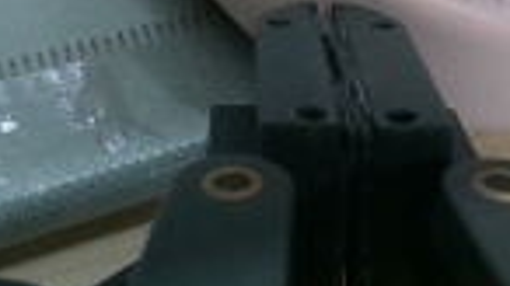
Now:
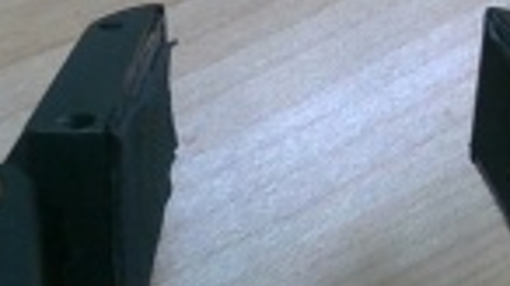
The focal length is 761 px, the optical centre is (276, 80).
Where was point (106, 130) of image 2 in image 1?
on the gripper
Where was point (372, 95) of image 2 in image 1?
out of view
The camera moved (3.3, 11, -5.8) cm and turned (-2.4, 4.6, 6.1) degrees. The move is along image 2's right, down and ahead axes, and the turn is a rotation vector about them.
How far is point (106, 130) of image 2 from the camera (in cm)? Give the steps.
Match in image 1: it moves with the camera, so can't triangulate
Depth by eye ≈ 7.7 cm
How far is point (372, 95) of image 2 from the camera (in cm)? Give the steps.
Match in image 1: out of view, so can't triangulate
Depth by eye ≈ 13.9 cm
